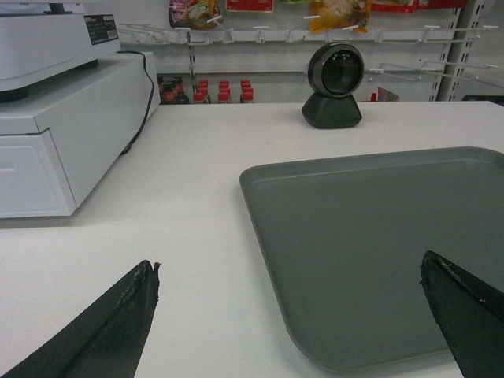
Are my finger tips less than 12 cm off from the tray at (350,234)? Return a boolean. False
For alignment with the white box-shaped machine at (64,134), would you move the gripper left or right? Left
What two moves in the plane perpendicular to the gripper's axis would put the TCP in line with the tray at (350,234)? 8.0 cm right, 11.2 cm down
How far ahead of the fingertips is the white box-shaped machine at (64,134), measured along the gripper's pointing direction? 20.7 cm
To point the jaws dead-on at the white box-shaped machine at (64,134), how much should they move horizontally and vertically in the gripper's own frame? 18.5 cm left, 3.0 cm down
